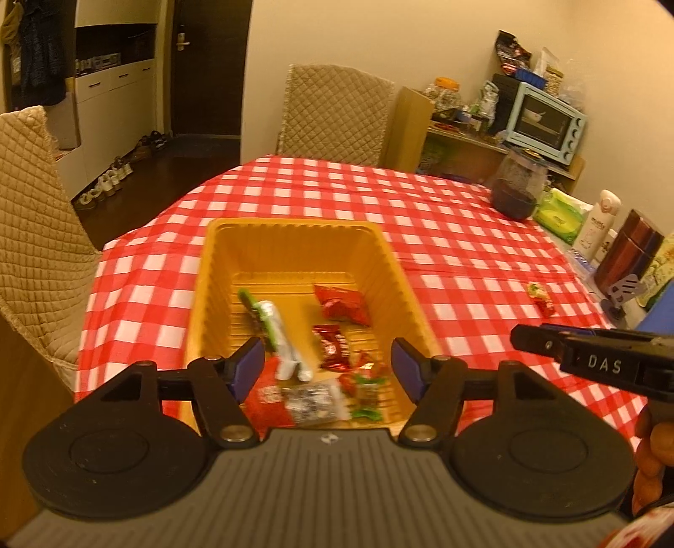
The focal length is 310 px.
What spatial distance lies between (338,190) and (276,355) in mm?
408

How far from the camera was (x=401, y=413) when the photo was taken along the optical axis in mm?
277

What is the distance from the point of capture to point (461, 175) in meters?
1.559

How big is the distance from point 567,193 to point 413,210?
127.7cm

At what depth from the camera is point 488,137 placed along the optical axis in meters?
1.199

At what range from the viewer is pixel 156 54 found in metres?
2.177

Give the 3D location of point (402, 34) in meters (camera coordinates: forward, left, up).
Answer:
(1.142, -0.348, 1.082)

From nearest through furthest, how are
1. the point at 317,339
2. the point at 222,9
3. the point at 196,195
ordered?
the point at 317,339 → the point at 196,195 → the point at 222,9

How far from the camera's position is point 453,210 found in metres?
0.645

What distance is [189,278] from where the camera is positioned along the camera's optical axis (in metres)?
0.373

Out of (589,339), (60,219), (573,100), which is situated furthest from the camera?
(573,100)

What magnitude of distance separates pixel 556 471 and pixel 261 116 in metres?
1.599

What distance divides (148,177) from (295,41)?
5.467ft

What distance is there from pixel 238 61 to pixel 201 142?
0.898 m

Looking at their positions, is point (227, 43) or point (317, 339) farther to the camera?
point (227, 43)

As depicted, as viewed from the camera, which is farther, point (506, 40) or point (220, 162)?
point (220, 162)

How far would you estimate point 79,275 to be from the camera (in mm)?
737

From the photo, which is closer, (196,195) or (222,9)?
(196,195)

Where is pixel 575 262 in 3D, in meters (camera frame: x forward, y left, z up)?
(0.535, -0.546, 0.009)

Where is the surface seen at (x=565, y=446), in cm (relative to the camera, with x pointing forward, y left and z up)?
(4.4, -5.0, -3.8)

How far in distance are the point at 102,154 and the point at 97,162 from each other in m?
0.086

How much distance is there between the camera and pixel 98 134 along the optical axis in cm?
172.6

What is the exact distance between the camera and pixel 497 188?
0.678 meters
